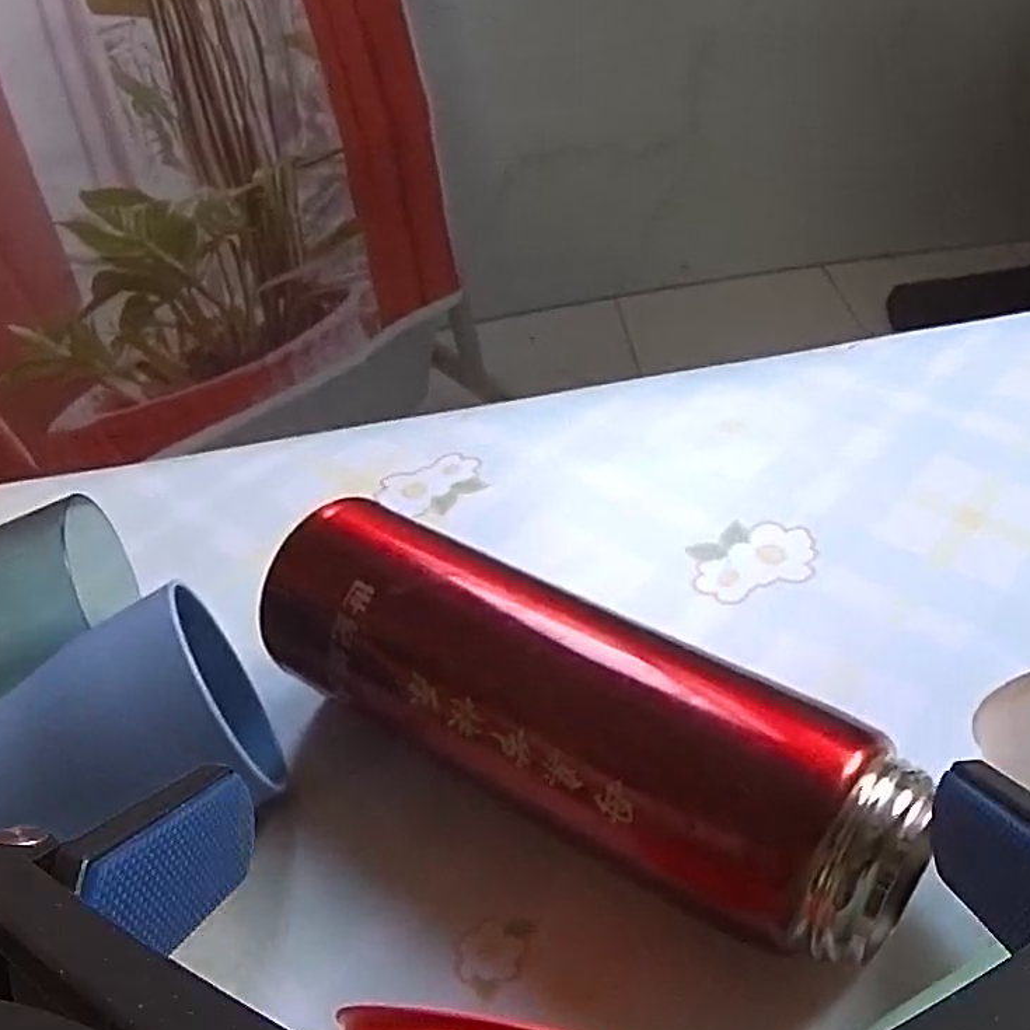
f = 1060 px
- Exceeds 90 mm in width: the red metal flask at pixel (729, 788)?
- No
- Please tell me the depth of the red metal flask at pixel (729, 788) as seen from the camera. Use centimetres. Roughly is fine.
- 23 cm
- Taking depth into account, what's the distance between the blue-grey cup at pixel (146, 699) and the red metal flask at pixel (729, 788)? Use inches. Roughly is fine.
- 6 in
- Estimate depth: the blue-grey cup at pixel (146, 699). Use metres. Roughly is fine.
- 0.26 m
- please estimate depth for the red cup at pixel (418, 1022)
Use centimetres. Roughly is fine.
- 19 cm
